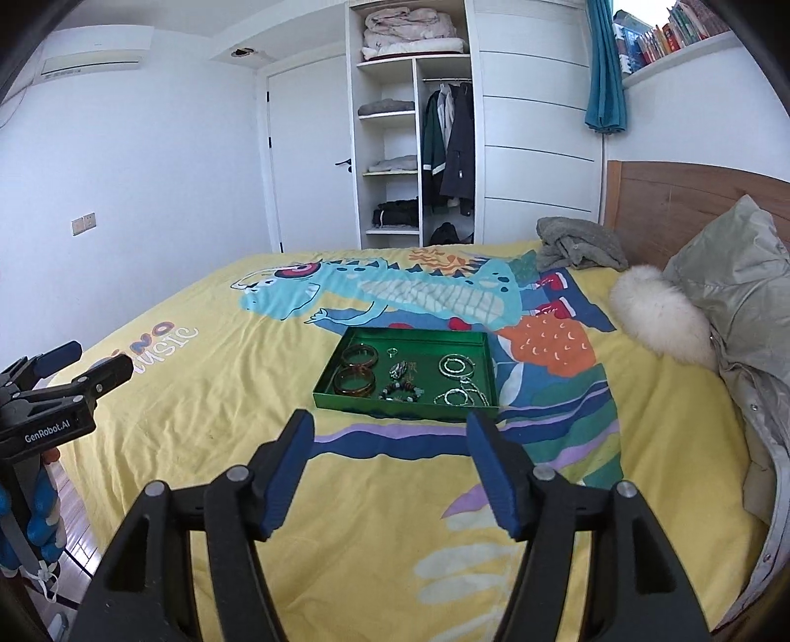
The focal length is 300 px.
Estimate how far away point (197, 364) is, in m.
0.61
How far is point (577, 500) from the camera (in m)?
0.06
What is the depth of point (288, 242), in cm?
264.4
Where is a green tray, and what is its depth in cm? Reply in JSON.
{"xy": [400, 401], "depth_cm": 46.0}
